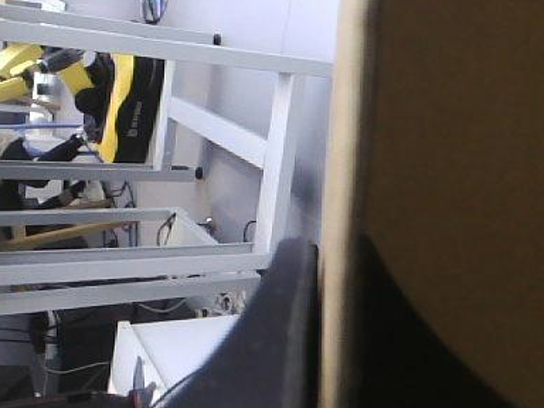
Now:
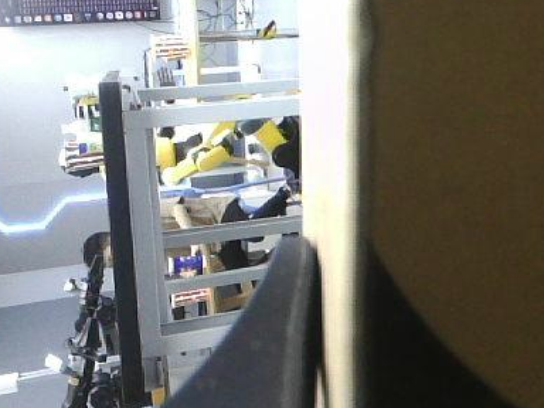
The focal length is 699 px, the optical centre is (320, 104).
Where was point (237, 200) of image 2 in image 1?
[21, 140]
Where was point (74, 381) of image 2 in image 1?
out of view
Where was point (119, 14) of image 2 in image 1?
out of view
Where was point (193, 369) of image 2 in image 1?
out of view
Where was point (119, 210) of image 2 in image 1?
out of view
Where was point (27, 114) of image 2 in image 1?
out of view
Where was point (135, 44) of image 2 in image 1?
out of view
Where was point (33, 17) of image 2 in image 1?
out of view
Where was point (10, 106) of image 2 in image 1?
out of view
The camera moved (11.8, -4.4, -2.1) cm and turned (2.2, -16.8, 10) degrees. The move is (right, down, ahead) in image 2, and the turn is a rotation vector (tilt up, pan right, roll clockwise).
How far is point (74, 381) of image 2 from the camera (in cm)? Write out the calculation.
Same point in image 1: out of view, so can't triangulate
Estimated depth ≈ 183.9 cm
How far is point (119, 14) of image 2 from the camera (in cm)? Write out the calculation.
Same point in image 1: out of view, so can't triangulate
Estimated depth ≈ 567.3 cm
